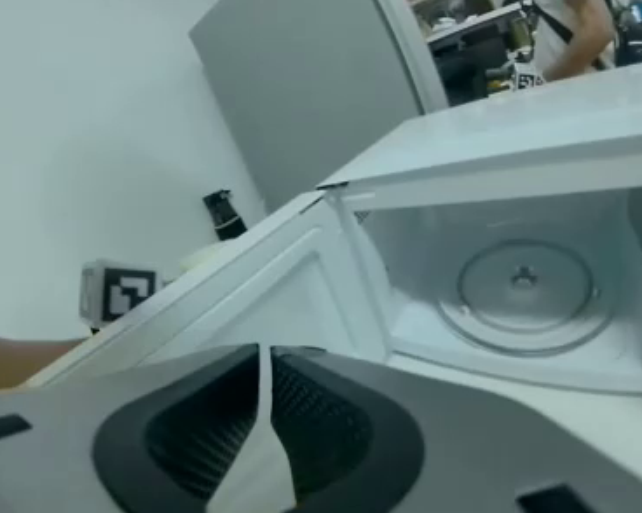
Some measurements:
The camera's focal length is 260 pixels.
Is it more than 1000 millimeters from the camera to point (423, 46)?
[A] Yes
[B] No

B

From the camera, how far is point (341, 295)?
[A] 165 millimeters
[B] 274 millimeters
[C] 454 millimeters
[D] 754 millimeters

B

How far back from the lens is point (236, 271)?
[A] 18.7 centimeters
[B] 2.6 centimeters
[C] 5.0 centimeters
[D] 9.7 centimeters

A

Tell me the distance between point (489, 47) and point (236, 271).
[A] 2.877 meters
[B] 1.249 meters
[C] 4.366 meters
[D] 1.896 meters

A

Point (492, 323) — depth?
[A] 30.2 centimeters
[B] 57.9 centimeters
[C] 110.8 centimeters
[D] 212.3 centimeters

A

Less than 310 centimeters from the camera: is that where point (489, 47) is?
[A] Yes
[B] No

A

